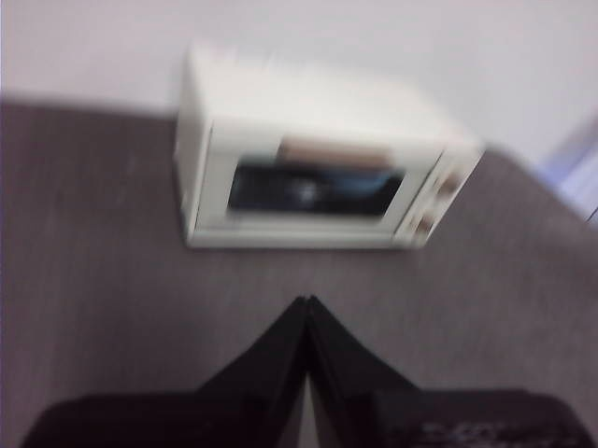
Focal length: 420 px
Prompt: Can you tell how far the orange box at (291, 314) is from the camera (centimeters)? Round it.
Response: I can't find the orange box in this picture.

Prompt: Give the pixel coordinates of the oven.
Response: (318, 163)

